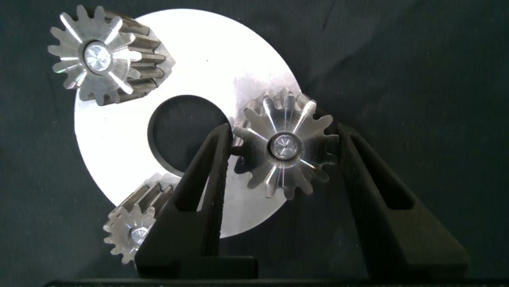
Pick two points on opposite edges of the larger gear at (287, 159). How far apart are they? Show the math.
True size ~ 4.8 cm
Opposite edges: (282, 91), (291, 198)
Size in pixels = sqrt((291 - 282)**2 + (198 - 91)**2) = 107 px
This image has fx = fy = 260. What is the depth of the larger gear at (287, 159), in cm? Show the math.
Distance = focal length * true size / size in pixels = 260 * 4.8 / 107 = 11.7 cm
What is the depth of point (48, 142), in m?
0.162
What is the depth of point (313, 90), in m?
0.143
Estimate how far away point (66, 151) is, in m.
0.163
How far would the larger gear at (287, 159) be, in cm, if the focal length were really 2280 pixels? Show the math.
Distance = focal length * true size / size in pixels = 2280 * 4.8 / 107 = 102.3 cm
